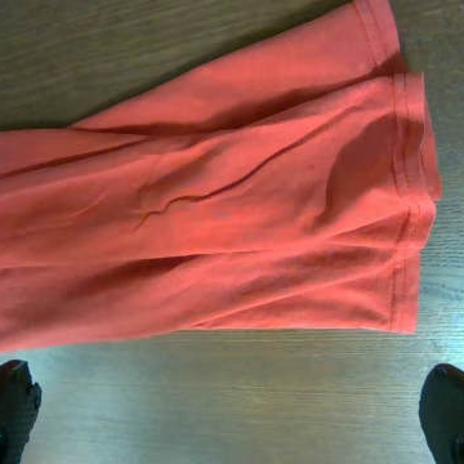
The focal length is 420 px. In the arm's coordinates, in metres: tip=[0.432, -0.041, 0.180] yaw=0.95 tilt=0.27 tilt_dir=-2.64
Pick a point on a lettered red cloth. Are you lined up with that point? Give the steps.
Lettered red cloth: pixel (222, 208)
Going straight down, the gripper lands at: (295, 208)
Gap right in the picture ≈ -0.043 m
Gap up in the picture ≈ -0.003 m
Picture right, in the arm's axes = (cos(yaw), sin(yaw)) = (cos(0.95), sin(0.95)) = (0.582, 0.813)
Picture up, in the arm's axes = (-sin(yaw), cos(yaw)) = (-0.813, 0.582)
Move = gap right × picture right + gap up × picture up = -0.043 × (0.582, 0.813) + (-0.003) × (-0.813, 0.582) = (-0.023, -0.037) m
New position = tip + move = (0.432, -0.041) + (-0.023, -0.037) = (0.409, -0.078) m
Distance to move = √((-0.023)² + (-0.037)²) = 0.044 m
Lined up (within 0.02 m)? 0.044 ≥ 0.02, so no
